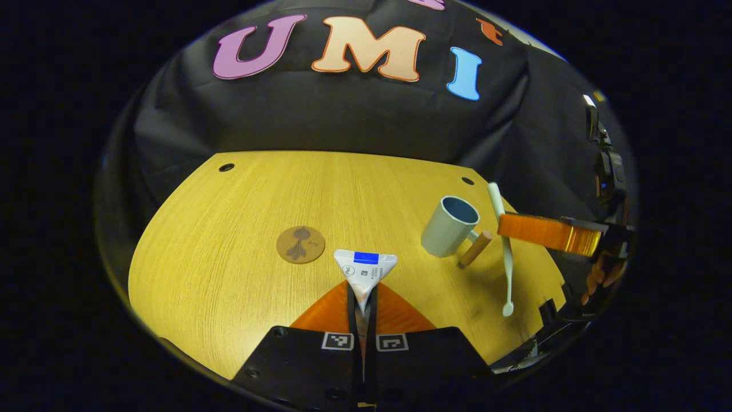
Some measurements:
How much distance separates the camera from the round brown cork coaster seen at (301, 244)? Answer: Roughly 27 cm.
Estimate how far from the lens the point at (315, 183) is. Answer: Roughly 43 cm.
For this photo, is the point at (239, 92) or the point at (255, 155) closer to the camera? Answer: The point at (239, 92).
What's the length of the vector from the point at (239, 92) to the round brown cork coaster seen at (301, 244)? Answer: Roughly 56 cm.
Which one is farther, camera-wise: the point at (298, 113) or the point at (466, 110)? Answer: The point at (466, 110).
